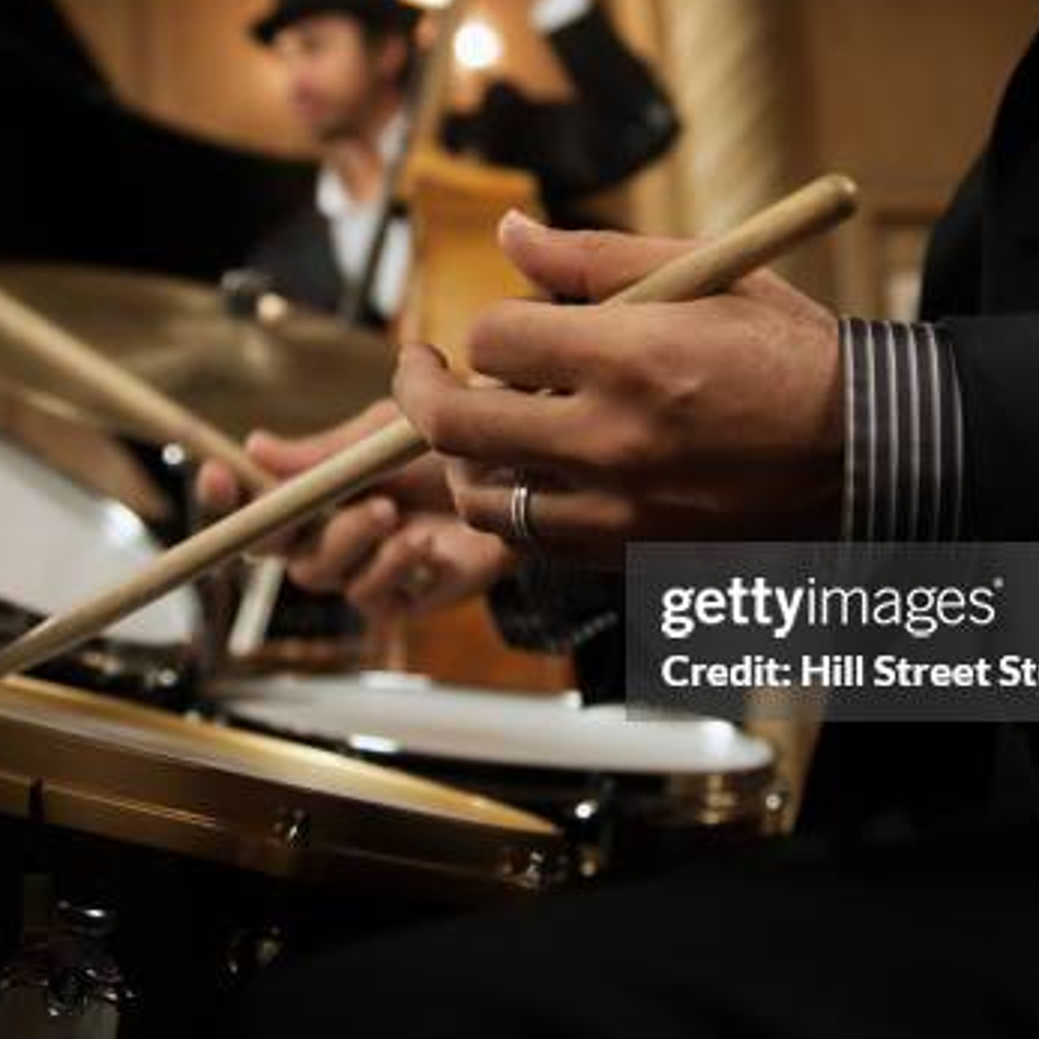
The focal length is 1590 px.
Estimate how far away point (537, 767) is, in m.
0.94
